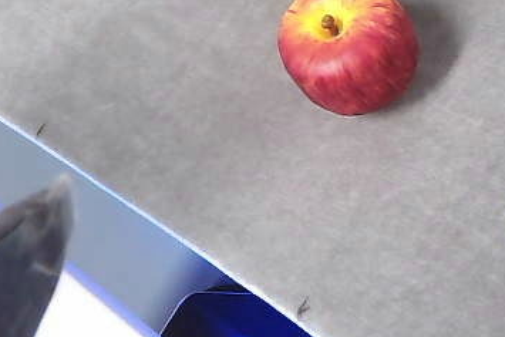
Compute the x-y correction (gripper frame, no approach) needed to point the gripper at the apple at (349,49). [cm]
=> 2.5 cm right, then 2.8 cm down.
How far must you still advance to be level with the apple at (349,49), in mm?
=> 179 mm.
